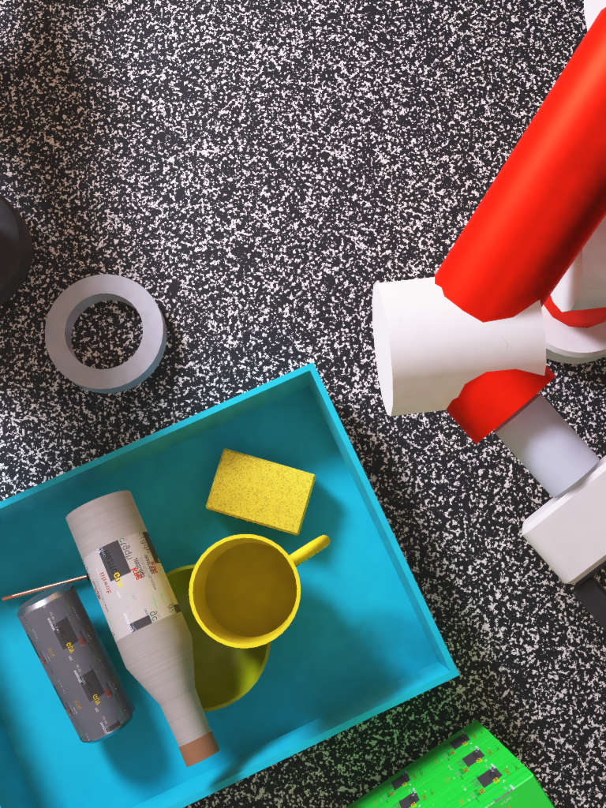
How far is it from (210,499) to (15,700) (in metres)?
0.26

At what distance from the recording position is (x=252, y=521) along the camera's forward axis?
806 mm

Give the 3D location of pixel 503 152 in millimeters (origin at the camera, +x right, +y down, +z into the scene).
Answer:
(207, -260, 905)

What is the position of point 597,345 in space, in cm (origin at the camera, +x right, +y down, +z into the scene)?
(28.1, -5.6, 83.4)

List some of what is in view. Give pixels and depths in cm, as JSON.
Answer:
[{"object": "bottle", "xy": [143, 614], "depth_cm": 72.1}]

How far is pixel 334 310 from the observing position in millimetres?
877

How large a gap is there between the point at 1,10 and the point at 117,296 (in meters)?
0.35

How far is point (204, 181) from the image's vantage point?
900 millimetres

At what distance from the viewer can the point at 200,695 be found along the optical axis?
31.02 inches

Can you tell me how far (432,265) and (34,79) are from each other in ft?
1.51

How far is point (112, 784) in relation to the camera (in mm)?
798

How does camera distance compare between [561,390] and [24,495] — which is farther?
[561,390]

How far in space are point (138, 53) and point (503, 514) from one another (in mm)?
608

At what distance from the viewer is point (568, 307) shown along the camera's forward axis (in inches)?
28.14

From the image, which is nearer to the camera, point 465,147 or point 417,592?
point 417,592

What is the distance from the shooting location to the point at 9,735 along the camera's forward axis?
0.81 meters

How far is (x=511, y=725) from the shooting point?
0.81m

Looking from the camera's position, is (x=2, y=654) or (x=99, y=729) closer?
(x=99, y=729)
